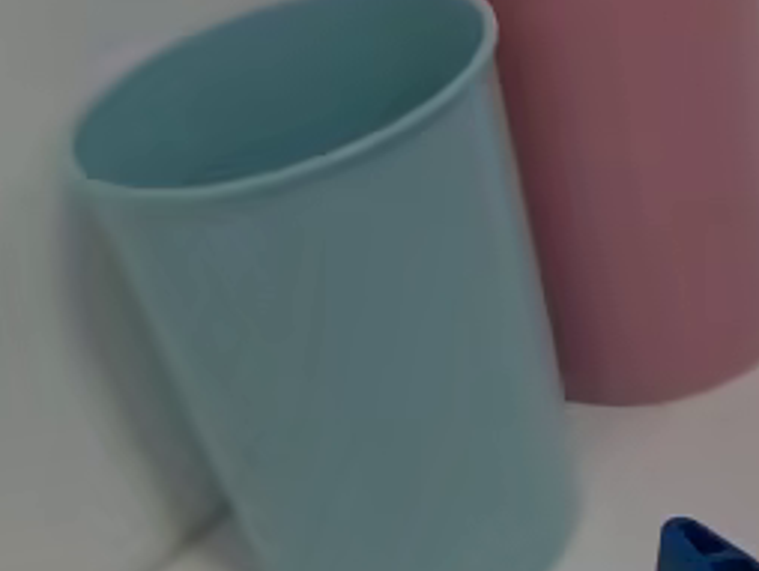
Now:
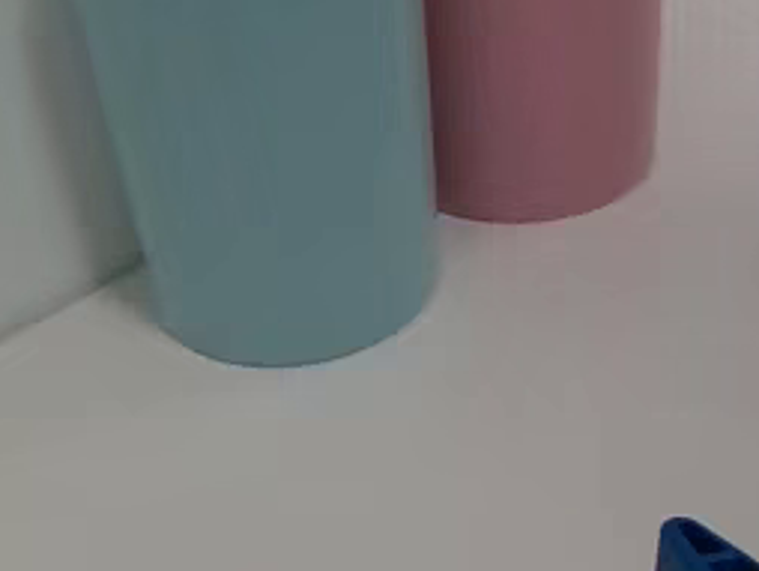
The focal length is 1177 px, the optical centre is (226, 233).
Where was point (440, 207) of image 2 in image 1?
[569, 397]
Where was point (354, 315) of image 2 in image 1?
[495, 566]
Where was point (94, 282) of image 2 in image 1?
[180, 542]
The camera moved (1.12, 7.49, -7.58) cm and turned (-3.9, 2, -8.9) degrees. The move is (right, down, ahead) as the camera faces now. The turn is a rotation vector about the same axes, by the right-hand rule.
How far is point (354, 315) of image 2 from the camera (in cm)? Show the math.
Match in image 1: (495, 566)
Lens distortion: small
Without the rotation = (495, 566) rotated by (3.9, -2, 8.9) degrees = (401, 513)
Shift in y = 513 - 315 = 198 px
Pixels from centre = 513 - 233 = 280 px
Depth = (focal length * move down - pixels from centre * move ahead) / shift = (1177 * 7.49 - 280 * (-7.58)) / 198 = (8815.73 - (-2122.4)) / 198 = 10938.13 / 198 = 55.2 cm
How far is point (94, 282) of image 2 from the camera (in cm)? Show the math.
Match in image 1: (180, 542)
Lens distortion: small
Without the rotation = (180, 542) rotated by (3.9, -2, 8.9) degrees = (99, 445)
Shift in y = 445 - 282 = 163 px
Pixels from centre = 445 - 233 = 212 px
Depth = (focal length * move down - pixels from centre * move ahead) / shift = (1177 * 7.49 - 212 * (-7.58)) / 163 = (8815.73 - (-1606.96)) / 163 = 10422.69 / 163 = 63.9 cm
